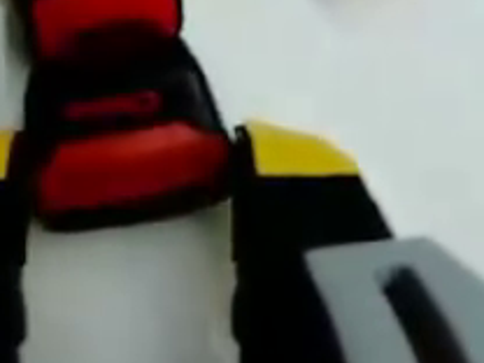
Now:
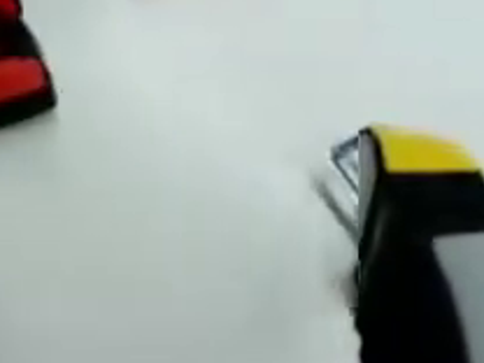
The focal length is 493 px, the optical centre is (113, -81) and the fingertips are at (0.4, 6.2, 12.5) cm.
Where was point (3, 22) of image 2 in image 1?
[155, 39]
